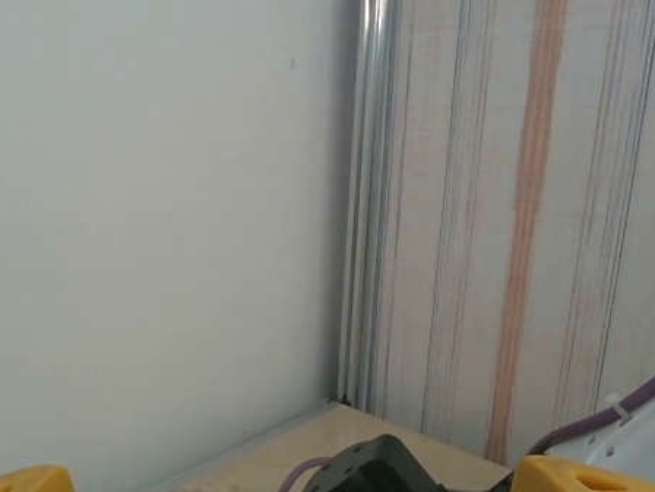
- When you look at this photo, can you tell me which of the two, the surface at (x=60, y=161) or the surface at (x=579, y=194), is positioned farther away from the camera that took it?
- the surface at (x=579, y=194)
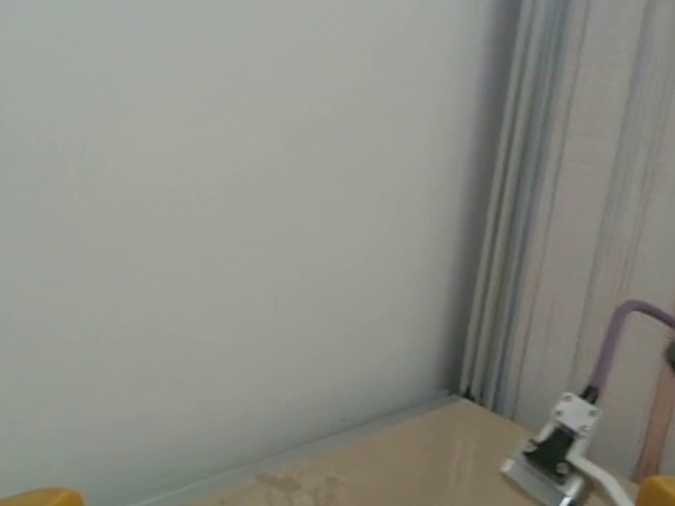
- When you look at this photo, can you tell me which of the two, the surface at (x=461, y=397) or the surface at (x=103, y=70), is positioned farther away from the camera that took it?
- the surface at (x=461, y=397)
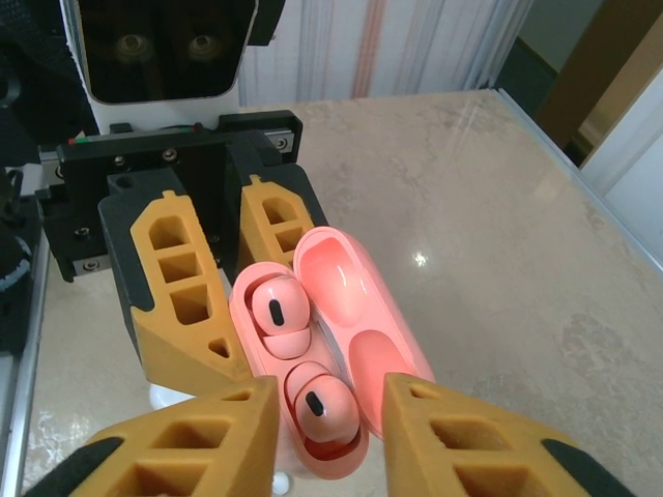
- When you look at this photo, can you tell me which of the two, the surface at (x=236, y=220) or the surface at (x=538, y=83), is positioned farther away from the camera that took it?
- the surface at (x=538, y=83)
